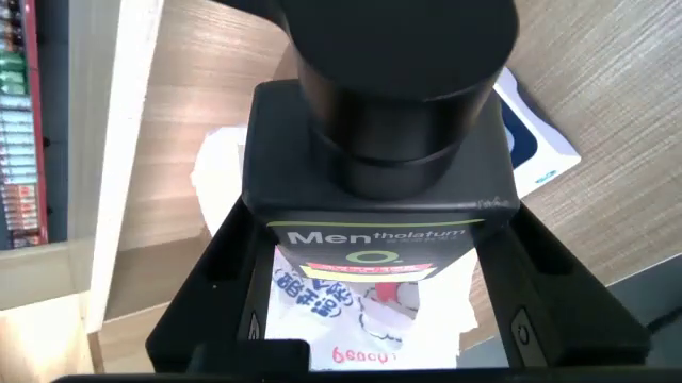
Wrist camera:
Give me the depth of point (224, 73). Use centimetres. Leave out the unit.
44.1
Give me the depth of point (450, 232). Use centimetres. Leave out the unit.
8.9
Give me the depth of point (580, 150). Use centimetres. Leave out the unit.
26.5
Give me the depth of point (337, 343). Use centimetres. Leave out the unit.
39.3
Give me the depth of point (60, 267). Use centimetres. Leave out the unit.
66.8
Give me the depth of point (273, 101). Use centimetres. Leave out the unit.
8.6
